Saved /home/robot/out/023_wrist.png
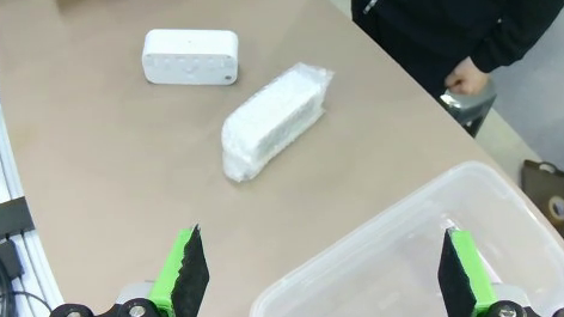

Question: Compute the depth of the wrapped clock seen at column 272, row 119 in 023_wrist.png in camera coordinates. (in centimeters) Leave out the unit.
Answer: 51.4

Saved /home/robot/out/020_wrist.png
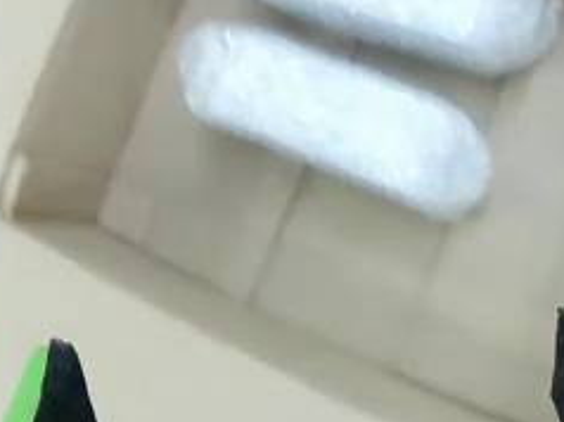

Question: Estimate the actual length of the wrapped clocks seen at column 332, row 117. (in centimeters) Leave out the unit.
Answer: 18.3

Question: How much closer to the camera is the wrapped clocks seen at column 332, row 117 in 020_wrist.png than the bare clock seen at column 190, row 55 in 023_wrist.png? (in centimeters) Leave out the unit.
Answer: 14.0

